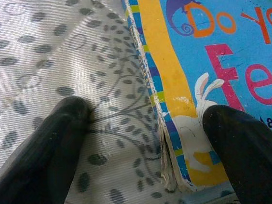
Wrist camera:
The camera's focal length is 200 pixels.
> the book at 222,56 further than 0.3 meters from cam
No
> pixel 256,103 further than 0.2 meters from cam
No
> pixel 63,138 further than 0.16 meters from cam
No
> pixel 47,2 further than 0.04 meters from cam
Yes
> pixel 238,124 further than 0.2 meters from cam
No
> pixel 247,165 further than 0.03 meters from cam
Yes
